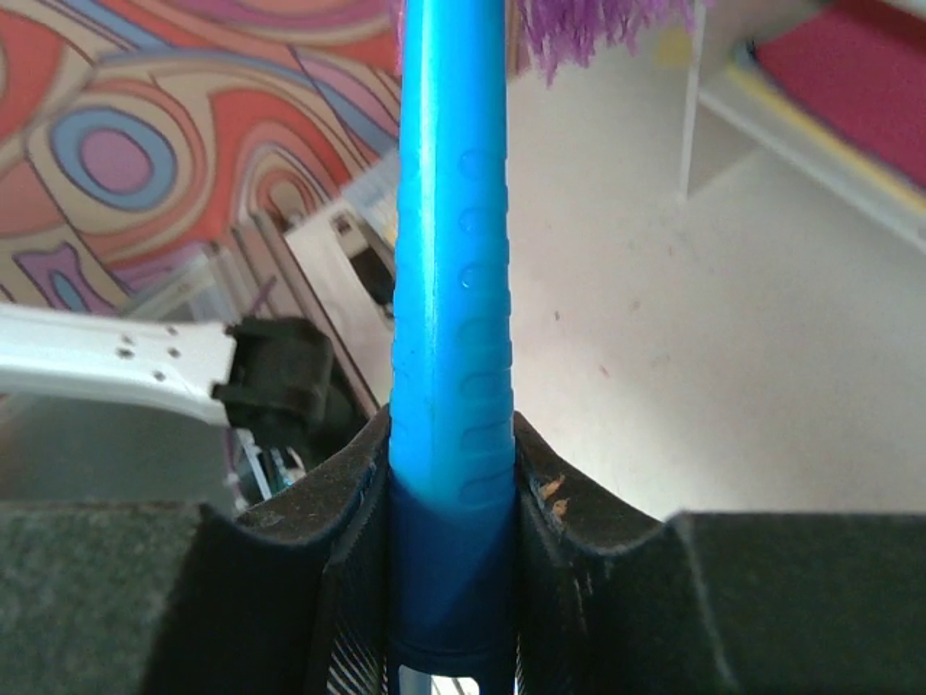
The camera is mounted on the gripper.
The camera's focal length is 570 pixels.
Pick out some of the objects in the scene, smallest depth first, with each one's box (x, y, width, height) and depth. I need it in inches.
1. white shelf: [697, 71, 229, 181]; 16.3 in
2. colorful patterned fabric: [0, 0, 399, 313]; 22.0 in

